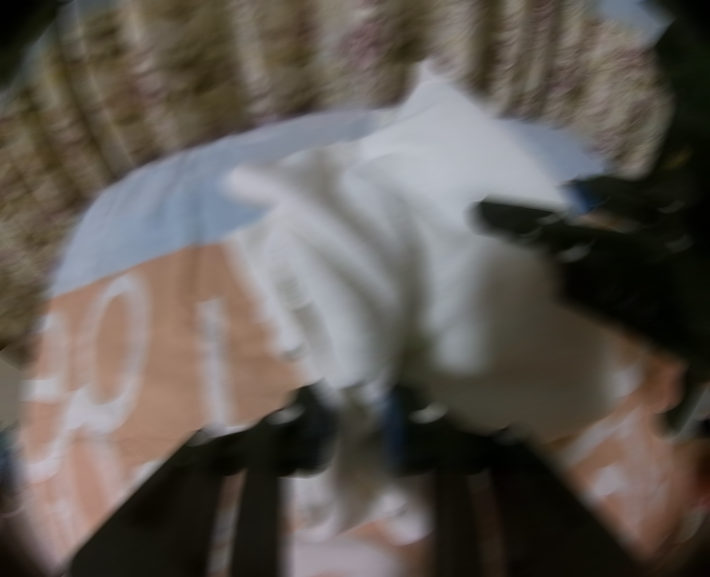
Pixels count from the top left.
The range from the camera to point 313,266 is 106 mm.
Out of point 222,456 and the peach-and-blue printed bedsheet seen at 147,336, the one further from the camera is the peach-and-blue printed bedsheet seen at 147,336.
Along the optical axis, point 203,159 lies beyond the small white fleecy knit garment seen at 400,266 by 192 mm.
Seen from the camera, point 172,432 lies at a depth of 138 mm.
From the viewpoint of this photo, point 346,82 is 467 mm away.
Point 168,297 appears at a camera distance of 196 mm.
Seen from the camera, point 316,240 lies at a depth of 112 mm.
